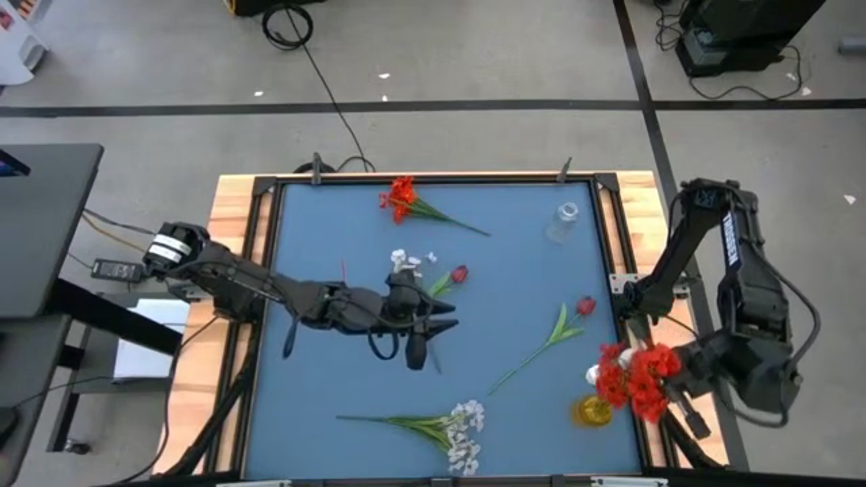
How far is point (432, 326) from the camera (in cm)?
75.3
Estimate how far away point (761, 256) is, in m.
0.616
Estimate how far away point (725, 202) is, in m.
0.678
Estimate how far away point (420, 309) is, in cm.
80.5
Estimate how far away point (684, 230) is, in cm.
80.5
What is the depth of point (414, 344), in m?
0.707
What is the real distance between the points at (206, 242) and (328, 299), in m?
0.208
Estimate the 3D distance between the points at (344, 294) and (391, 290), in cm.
10.4
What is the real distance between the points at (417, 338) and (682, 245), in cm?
53.6
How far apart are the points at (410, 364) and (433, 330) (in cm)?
8.1
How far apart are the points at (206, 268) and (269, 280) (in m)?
0.094
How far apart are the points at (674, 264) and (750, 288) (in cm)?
27.8
